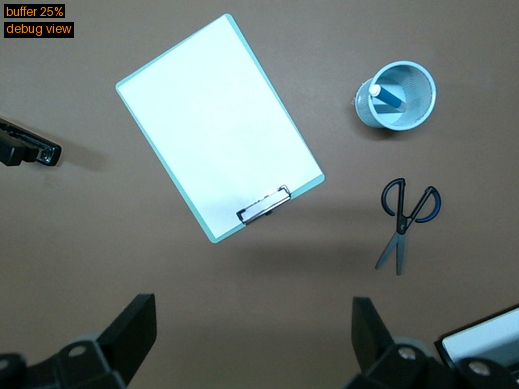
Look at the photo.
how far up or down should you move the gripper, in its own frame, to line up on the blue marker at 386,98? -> You need 141 mm up.
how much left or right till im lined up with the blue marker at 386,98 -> It comes to 162 mm right.
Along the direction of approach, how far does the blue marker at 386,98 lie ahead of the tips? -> I'd say 312 mm.
